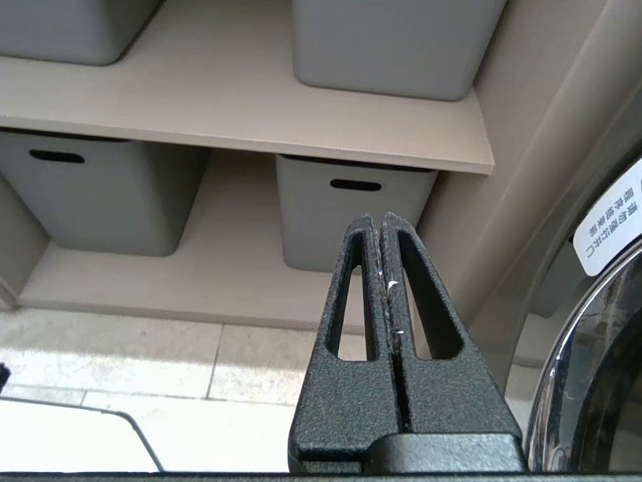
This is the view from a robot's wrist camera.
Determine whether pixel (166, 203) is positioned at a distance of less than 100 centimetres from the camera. yes
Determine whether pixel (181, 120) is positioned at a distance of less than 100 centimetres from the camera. yes
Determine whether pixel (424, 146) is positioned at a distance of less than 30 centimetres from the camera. no
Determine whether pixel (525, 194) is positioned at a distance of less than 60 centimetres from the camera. yes
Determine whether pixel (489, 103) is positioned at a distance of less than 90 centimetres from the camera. yes
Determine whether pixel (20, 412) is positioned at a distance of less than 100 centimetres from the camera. yes
